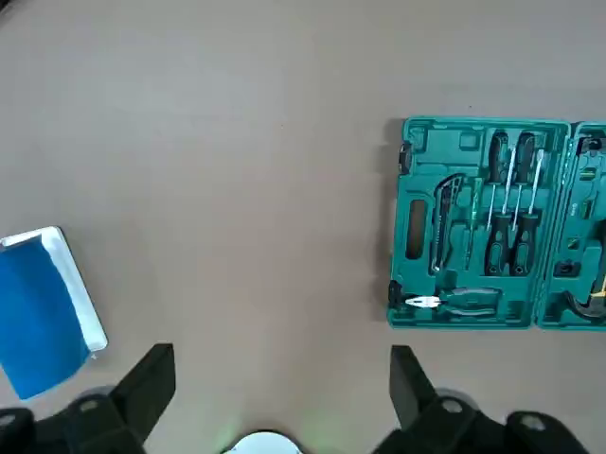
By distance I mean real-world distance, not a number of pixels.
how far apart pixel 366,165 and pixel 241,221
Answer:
About 22.9 centimetres.
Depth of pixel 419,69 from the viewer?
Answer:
56.4 centimetres or so.
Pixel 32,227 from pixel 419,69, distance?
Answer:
Looks like 69.6 centimetres.
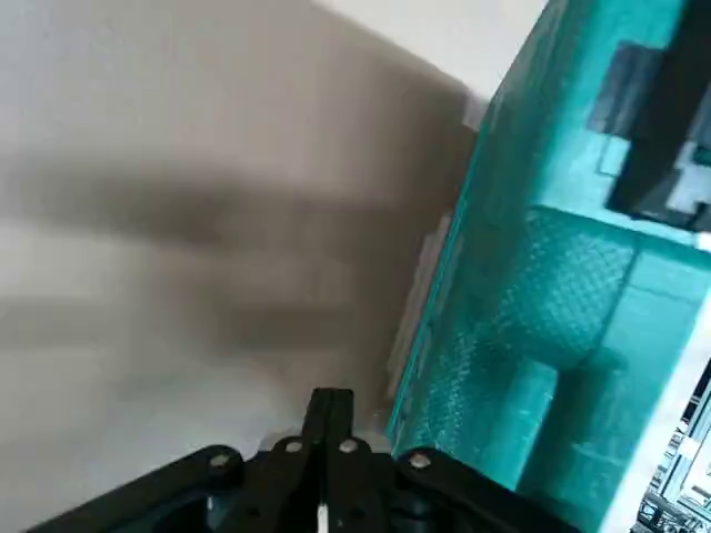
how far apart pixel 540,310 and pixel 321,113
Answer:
About 16.7 centimetres.
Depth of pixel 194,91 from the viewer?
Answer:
20.6 centimetres or so.
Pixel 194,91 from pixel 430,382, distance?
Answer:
Looks like 17.7 centimetres.
